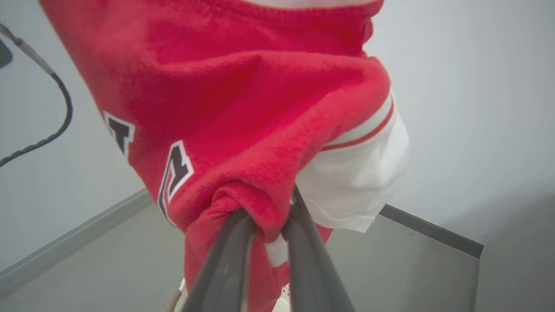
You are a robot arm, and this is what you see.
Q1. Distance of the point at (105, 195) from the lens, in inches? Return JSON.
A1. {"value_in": 24}

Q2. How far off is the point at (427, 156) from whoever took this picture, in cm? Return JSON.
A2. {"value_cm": 48}

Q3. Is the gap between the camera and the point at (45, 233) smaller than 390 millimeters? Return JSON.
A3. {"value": false}

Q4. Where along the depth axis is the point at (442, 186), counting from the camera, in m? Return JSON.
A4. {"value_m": 0.50}

